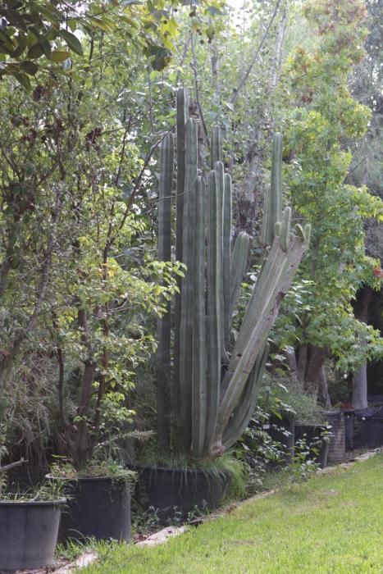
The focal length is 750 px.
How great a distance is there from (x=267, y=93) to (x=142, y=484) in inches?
219

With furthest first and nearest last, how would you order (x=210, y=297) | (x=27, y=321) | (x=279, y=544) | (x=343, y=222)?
(x=343, y=222), (x=210, y=297), (x=279, y=544), (x=27, y=321)

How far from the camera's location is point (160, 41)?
15.3 feet

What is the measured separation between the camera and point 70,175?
15.7 feet

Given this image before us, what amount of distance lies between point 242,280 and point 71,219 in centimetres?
395

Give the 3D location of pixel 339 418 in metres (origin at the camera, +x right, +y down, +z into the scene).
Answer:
(2.30, 2.04, 11.59)

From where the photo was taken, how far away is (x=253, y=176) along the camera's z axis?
955cm

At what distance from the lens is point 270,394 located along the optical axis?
338 inches

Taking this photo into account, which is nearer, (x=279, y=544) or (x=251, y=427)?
(x=279, y=544)

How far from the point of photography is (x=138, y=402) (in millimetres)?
7477

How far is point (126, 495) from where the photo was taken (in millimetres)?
5641

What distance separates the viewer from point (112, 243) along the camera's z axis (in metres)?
5.83

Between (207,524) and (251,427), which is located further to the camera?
(251,427)

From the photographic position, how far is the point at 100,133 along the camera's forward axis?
505 cm

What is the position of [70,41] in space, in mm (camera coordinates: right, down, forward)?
(-533, -1086, 3311)

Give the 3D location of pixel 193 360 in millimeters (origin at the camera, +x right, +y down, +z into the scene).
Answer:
(23, 678, 6914)

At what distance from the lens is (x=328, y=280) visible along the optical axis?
10.4m

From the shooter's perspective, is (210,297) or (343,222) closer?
(210,297)

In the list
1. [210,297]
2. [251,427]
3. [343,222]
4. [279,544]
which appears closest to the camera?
[279,544]

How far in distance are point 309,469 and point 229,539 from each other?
289 centimetres

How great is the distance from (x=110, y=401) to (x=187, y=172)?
8.45 feet

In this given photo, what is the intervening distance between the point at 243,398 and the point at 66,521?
98.7 inches

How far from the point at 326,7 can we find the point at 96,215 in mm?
7976
